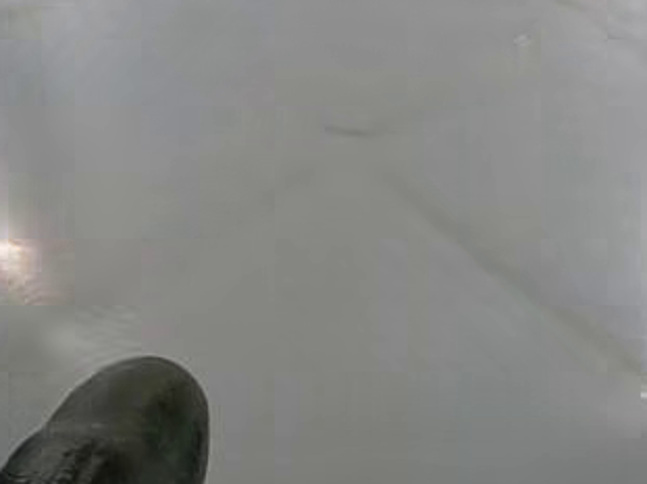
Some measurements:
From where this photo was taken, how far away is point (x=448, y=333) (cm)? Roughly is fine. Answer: about 16 centimetres
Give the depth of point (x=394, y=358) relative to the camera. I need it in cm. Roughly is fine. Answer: about 16 centimetres
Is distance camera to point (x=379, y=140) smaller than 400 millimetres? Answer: yes
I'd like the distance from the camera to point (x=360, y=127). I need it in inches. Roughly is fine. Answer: about 8 inches
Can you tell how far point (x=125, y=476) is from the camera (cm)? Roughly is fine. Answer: about 7 centimetres
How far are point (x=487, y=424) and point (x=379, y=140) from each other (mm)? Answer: about 89 millimetres
